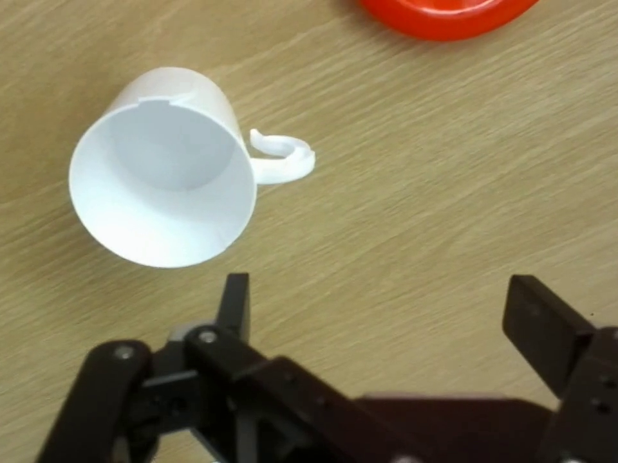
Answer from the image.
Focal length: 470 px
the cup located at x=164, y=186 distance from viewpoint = 25.9 cm
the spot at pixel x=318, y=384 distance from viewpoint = 9.1 cm
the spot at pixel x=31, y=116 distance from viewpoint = 24.1 cm
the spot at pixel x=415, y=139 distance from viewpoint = 28.7 cm
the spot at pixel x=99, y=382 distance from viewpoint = 9.5 cm
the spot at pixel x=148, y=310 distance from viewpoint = 31.4 cm
